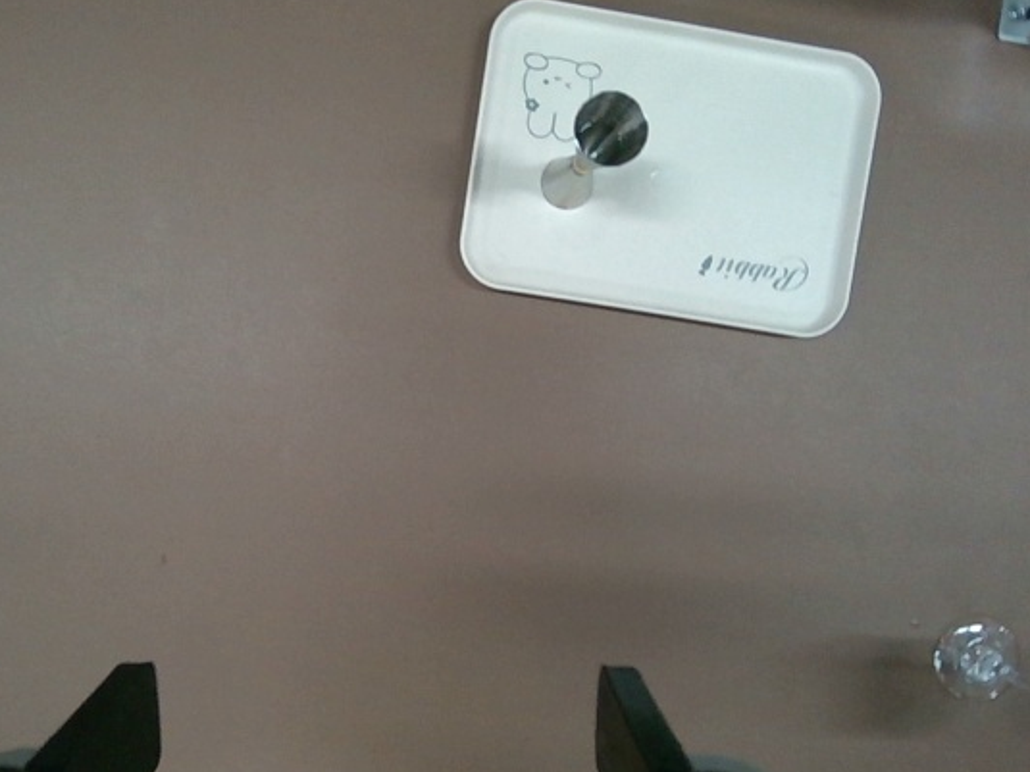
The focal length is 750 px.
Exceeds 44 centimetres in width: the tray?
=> no
